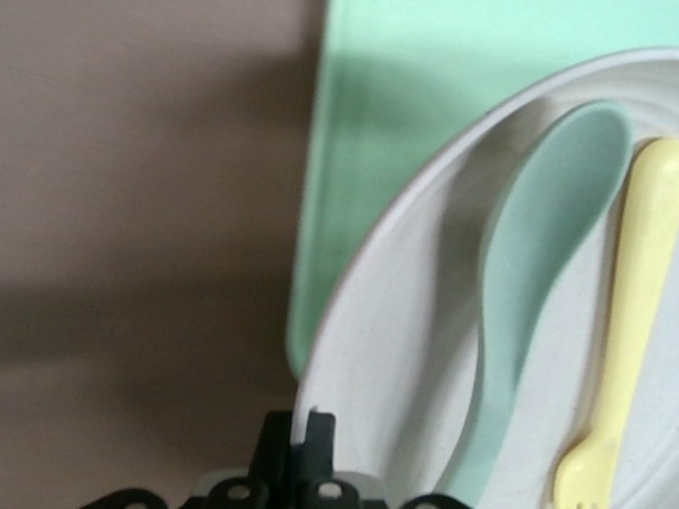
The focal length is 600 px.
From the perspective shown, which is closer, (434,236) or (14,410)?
(434,236)

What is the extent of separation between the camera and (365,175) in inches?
9.60

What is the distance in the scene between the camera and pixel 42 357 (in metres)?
0.226

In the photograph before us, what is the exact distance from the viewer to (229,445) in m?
0.268

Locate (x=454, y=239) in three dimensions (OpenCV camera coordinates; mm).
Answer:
(32, -4, 167)

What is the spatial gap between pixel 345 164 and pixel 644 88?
0.113 metres

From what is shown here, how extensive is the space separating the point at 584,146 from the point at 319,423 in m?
0.100

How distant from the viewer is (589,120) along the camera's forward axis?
152mm

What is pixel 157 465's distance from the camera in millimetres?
258

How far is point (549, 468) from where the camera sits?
0.713 feet

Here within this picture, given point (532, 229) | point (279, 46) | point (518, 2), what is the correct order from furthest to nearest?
point (518, 2)
point (279, 46)
point (532, 229)

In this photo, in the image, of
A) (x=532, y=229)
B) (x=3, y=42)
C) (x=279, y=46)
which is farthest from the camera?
(x=279, y=46)

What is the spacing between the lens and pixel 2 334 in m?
0.218

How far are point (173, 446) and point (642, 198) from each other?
0.208 meters

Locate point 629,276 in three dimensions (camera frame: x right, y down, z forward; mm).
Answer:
(95, 7, 195)

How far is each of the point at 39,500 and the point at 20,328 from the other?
78 mm

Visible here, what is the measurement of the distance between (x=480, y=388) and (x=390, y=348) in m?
0.031

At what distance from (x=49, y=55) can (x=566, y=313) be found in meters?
0.191

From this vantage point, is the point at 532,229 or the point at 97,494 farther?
the point at 97,494

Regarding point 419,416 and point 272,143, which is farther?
point 272,143

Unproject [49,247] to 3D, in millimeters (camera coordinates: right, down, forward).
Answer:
(-105, -3, 214)

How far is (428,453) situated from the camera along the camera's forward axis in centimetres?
18.6

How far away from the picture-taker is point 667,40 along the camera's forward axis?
28.4cm
